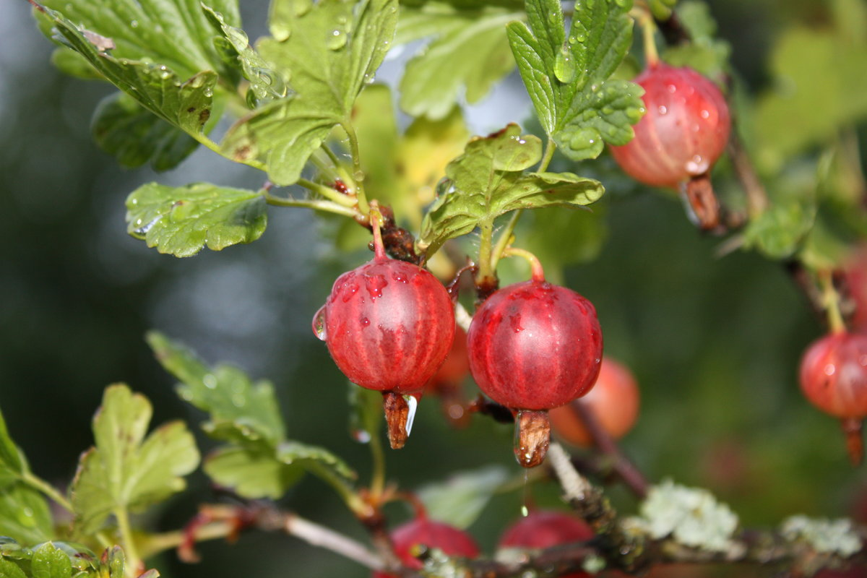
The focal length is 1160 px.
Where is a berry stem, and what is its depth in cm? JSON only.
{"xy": [831, 303], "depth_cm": 25.4}
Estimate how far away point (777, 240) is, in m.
0.248
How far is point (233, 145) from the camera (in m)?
0.167
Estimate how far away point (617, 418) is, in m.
0.305
